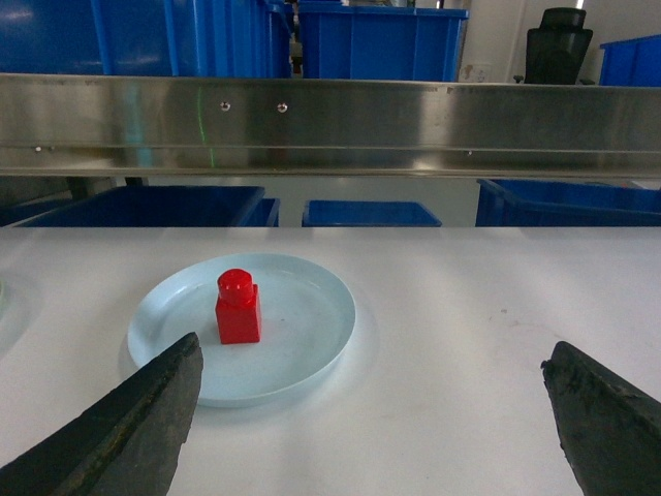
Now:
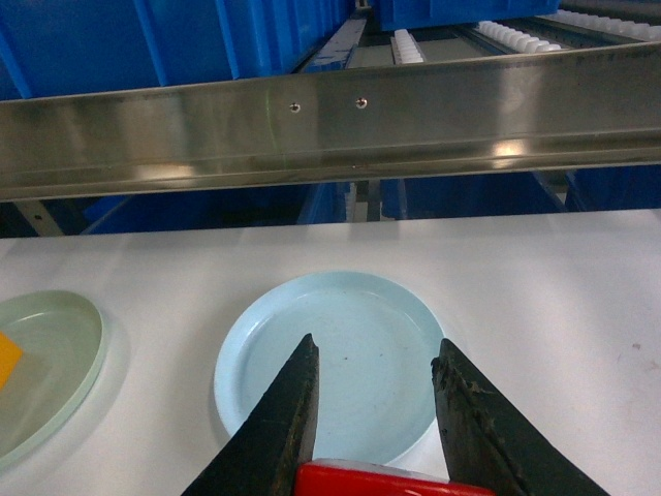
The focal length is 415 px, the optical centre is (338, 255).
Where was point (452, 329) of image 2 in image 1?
[360, 300]
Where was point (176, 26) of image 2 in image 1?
[126, 26]
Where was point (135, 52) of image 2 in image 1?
[84, 43]
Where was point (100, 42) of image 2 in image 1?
[51, 31]
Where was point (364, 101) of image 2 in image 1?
[284, 106]
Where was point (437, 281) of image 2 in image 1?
[344, 267]
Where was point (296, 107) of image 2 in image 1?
[226, 106]
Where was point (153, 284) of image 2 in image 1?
[67, 267]
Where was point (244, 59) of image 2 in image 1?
[184, 61]
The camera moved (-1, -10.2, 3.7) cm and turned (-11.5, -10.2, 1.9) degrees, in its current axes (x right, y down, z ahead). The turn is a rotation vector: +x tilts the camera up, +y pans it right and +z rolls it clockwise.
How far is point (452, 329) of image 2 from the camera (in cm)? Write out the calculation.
In image 1: (360, 300)
Lens distortion: small
With the camera's turn undone = (360, 300) rotated by (11.5, 10.2, -1.9) degrees = (436, 214)
Parallax in y = 214 - 329 = -115 px
Pixels from centre = 214 - 255 = -41 px
Depth = (focal length * move down - pixels from centre * move ahead) / parallax = (415 * (-10.2) - (-41) * 3.7) / (-115) = (-4233 - (-151.7)) / (-115) = -4081.3 / (-115) = 35.5 cm
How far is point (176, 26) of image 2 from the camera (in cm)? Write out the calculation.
In image 1: (126, 26)
Lens distortion: small
With the camera's turn undone = (126, 26) rotated by (11.5, 10.2, -1.9) degrees = (181, -66)
Parallax in y = -66 - 26 = -92 px
Pixels from centre = -66 - 255 = -321 px
Depth = (focal length * move down - pixels from centre * move ahead) / parallax = (415 * (-10.2) - (-321) * 3.7) / (-92) = (-4233 - (-1187.7)) / (-92) = -3045.3 / (-92) = 33.1 cm
